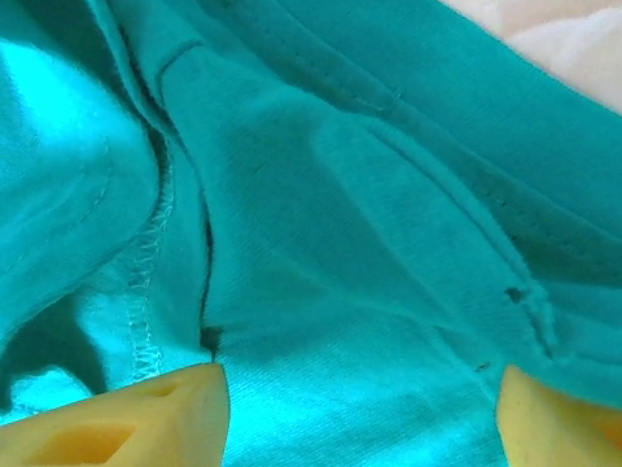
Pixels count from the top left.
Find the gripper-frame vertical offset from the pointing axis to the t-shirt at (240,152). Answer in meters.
Shift 0.040 meters up.
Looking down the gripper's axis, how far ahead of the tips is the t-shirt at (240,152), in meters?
Estimated 0.016 meters.
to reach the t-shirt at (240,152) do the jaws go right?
no
